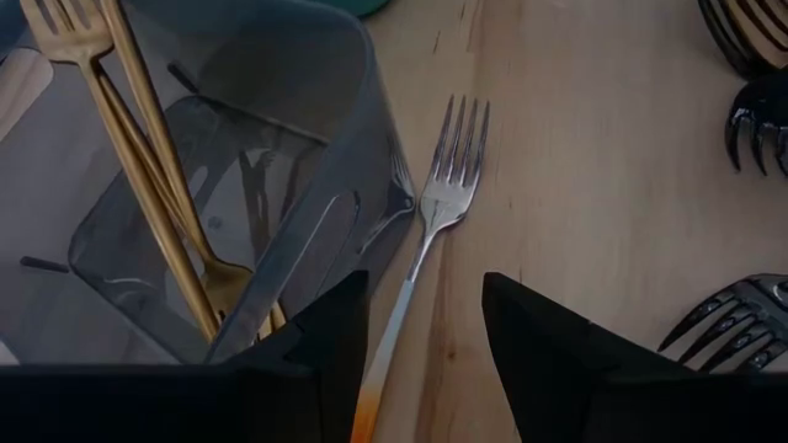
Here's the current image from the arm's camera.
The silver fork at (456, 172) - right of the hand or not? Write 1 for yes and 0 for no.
1

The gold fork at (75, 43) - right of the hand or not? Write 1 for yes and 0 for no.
0

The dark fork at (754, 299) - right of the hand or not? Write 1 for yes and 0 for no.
1

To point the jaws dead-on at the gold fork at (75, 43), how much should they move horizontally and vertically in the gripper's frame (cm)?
left by 14.3 cm, then up by 7.0 cm

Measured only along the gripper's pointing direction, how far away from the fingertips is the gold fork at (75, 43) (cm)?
8.1 cm

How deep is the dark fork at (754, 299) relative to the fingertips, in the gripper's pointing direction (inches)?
0.5 in

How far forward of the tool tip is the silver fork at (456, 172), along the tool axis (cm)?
7.2 cm

